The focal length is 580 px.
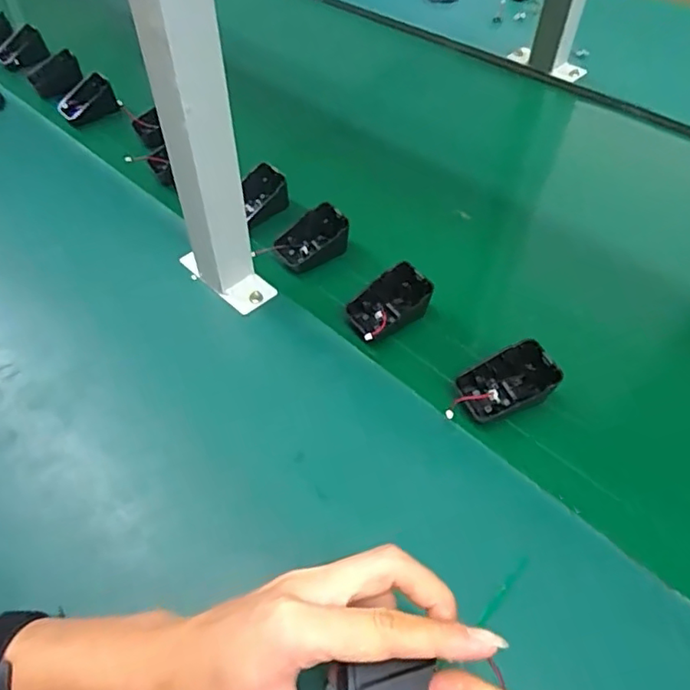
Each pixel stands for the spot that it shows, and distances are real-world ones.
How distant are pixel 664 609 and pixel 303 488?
0.236 meters

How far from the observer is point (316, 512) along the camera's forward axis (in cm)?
41.0

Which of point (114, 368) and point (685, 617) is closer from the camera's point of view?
point (685, 617)

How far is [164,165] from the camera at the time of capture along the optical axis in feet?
2.155

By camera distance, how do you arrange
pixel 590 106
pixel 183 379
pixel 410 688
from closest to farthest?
pixel 410 688
pixel 183 379
pixel 590 106

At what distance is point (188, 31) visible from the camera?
1.226 ft

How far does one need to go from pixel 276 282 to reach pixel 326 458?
19.3 cm

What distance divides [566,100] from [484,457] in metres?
0.583

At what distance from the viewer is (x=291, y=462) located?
428 mm

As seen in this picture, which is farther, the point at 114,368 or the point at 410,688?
the point at 114,368

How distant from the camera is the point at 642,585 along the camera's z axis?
0.370 m

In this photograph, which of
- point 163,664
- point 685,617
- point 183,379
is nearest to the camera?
point 163,664

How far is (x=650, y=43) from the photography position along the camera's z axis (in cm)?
86.2

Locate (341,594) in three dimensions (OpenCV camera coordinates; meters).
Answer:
(-0.002, 0.114, 0.266)

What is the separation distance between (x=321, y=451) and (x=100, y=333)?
0.236 m

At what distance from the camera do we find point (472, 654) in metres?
0.246

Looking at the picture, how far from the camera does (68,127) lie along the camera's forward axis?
72.1 cm

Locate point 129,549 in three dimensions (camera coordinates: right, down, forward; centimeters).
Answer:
(-14.6, 13.7, 38.4)

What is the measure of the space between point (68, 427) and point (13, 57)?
26.03 inches

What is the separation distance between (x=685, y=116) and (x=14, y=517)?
33.88 inches

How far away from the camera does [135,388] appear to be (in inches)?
18.44

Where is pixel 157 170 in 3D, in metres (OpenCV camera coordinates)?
(-0.217, -0.201, 0.653)
